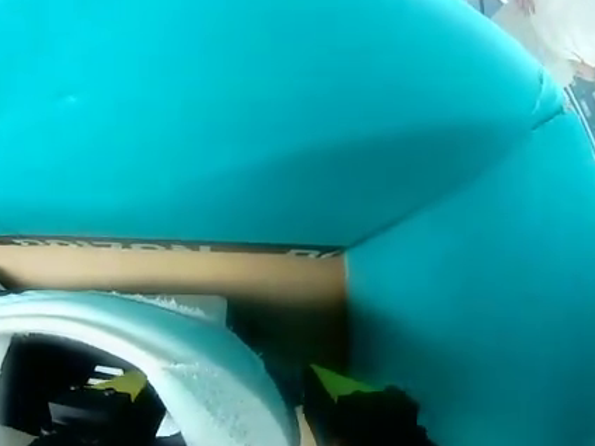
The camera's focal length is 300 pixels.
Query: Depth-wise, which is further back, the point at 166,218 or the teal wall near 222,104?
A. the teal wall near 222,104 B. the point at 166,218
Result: B
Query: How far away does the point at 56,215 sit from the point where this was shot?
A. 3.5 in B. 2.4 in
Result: A
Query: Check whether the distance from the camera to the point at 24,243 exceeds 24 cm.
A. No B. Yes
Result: A
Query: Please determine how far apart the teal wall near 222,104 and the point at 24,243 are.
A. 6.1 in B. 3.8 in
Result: A
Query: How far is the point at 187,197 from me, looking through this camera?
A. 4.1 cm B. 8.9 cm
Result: B
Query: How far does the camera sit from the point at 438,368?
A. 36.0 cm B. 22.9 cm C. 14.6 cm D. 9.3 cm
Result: D
